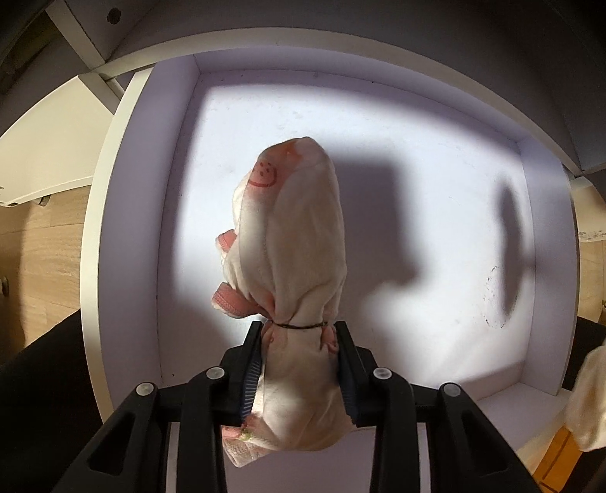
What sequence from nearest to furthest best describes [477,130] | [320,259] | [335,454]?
[320,259] → [335,454] → [477,130]

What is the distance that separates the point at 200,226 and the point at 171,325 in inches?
2.97

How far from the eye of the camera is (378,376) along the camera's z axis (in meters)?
0.07

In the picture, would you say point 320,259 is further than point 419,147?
No

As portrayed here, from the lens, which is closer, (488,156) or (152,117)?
(152,117)

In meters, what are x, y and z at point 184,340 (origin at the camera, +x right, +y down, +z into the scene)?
(-0.086, 0.066, 0.147)

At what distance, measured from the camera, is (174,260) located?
0.504 ft

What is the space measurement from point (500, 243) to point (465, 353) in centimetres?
11.5

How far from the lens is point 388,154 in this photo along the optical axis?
0.593 ft

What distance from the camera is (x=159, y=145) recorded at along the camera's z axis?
0.479ft

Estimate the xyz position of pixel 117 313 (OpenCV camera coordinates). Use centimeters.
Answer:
(-11.2, 3.8, 10.8)

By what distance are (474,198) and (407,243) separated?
0.318 feet

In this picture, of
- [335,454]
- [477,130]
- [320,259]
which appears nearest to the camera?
[320,259]

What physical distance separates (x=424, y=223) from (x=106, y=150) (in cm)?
22.7

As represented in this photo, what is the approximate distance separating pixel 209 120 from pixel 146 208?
3.50 inches

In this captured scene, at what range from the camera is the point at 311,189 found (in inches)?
3.73

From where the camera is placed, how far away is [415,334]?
0.546 feet

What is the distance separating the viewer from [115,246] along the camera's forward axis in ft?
0.36

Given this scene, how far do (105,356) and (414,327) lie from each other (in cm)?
21.6

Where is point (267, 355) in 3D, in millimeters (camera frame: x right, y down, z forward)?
(-15, 45, 91)

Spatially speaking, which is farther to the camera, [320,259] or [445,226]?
[445,226]

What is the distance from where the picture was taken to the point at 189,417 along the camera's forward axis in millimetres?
48

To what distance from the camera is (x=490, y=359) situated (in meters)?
0.17
